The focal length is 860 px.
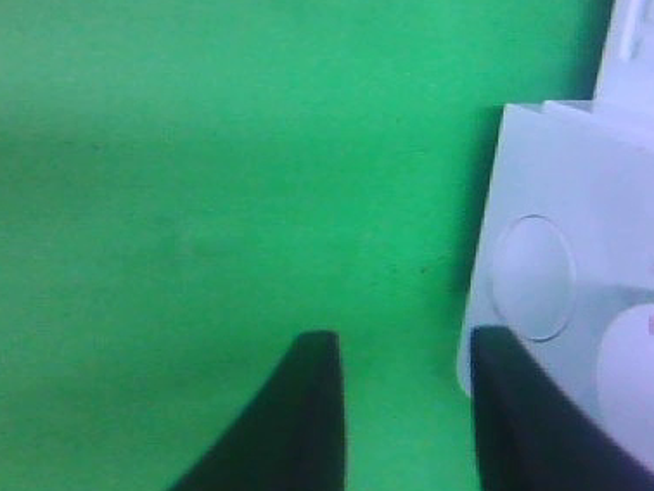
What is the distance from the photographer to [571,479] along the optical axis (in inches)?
3.28

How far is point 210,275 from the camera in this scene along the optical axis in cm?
23.6

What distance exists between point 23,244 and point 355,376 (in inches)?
4.22

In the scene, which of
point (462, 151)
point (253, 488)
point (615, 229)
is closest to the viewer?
point (253, 488)

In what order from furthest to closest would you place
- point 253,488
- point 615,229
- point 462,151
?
point 462,151 > point 615,229 > point 253,488

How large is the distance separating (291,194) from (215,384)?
0.189 feet

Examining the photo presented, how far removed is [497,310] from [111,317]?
104 mm

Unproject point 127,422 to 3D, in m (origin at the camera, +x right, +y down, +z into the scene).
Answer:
(-0.053, 0.047, 0.242)

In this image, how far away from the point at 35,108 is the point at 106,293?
0.05 m

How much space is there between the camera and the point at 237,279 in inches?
9.46

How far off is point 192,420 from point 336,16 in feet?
0.39

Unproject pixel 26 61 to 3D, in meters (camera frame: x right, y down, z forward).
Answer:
(-0.066, -0.041, 0.196)

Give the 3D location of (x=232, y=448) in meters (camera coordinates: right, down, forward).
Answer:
(-0.009, 0.019, 0.086)

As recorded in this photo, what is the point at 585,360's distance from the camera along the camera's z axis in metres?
0.21

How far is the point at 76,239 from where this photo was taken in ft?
0.71

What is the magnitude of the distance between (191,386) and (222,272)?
0.03 m

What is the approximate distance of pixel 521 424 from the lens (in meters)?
0.10

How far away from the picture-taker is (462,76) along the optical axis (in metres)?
0.25

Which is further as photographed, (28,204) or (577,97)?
(577,97)

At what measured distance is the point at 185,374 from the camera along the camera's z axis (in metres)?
0.24

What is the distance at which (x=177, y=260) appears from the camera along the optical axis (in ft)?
0.76

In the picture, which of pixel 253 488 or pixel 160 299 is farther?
pixel 160 299
